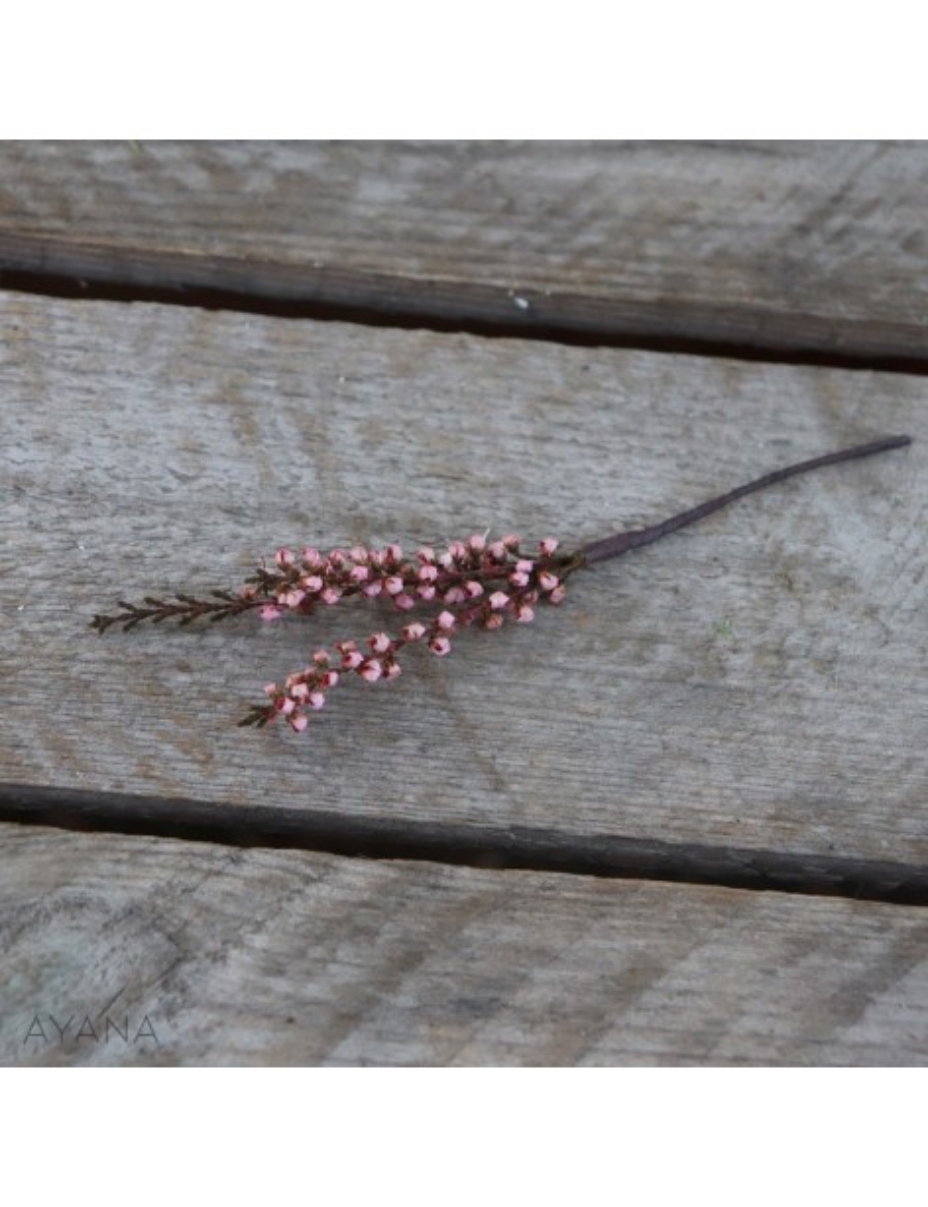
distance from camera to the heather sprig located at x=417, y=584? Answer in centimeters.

36.8 cm, roughly.

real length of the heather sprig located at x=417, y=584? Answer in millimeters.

Roughly 153 mm at its longest.

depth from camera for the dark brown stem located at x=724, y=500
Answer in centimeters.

Maybe 38.0 cm.

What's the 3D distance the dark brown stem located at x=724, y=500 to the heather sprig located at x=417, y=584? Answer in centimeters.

I get 6.1 cm.

